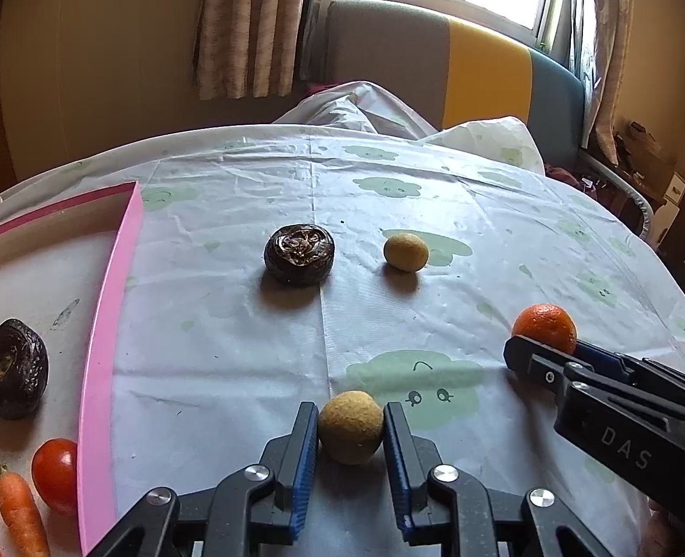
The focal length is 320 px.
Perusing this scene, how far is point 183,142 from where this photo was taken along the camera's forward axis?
0.34 m

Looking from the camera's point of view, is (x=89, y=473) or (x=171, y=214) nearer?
(x=89, y=473)

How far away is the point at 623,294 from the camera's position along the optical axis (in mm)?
242

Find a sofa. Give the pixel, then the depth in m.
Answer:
(436,58), 0.858 m

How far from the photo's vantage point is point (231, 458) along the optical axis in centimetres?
10.5

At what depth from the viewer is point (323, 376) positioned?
0.14 metres

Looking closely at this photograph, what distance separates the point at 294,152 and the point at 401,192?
5.30 inches

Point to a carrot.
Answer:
[25, 526]

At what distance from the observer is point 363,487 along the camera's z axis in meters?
0.10

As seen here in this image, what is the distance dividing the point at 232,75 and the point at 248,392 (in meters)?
1.01

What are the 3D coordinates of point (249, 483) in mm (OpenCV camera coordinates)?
(-24, 50, 67)

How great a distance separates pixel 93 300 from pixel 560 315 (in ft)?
0.87

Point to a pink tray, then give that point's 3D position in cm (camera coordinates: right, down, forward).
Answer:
(109, 327), at (-11.4, 1.9, 12.7)

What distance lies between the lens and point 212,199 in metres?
0.26

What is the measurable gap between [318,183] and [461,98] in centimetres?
94.1

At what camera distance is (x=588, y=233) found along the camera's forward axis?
0.33 m

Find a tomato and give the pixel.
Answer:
(56, 474)

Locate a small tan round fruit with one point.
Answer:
(351, 427)

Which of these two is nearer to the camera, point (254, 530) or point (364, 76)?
point (254, 530)

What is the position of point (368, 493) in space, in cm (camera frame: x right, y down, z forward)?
(0.9, 7.9, 10.0)

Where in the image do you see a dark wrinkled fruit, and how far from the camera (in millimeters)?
(299, 254), 177 millimeters

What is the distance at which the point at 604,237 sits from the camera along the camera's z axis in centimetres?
33.9
